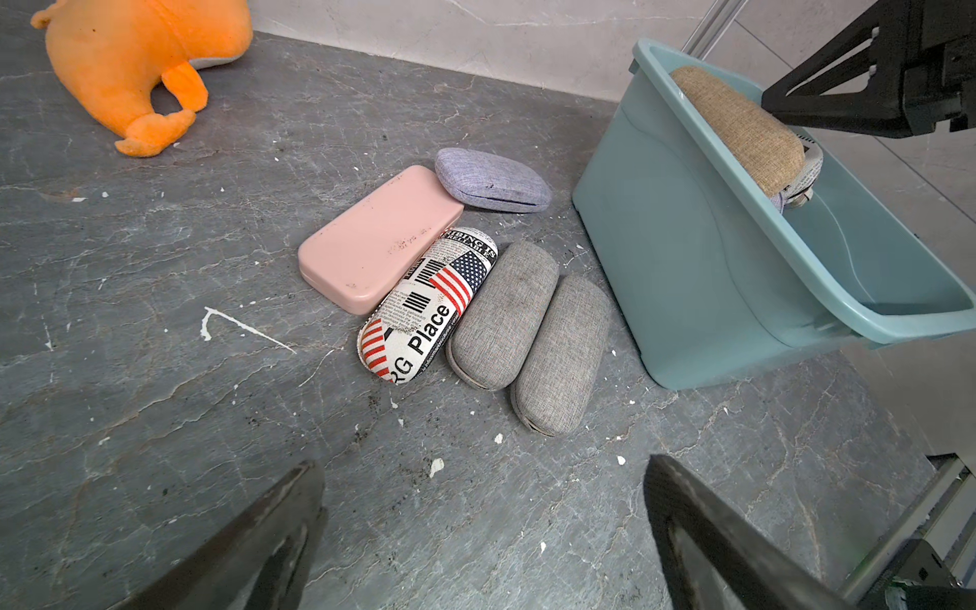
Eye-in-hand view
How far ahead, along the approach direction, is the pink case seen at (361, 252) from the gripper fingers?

7.8 inches.

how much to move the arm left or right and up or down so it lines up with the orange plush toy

11.9 inches left and 5.2 inches up.

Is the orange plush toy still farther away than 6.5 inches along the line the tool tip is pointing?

Yes.

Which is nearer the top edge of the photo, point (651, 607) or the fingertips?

The fingertips.

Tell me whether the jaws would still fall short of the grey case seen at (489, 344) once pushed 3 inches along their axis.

Yes.

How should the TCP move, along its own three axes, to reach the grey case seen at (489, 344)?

0.1 inches right, 2.6 inches down and 6.3 inches forward.

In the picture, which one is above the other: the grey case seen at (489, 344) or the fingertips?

The grey case seen at (489, 344).

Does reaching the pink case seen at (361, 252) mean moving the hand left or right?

Left.

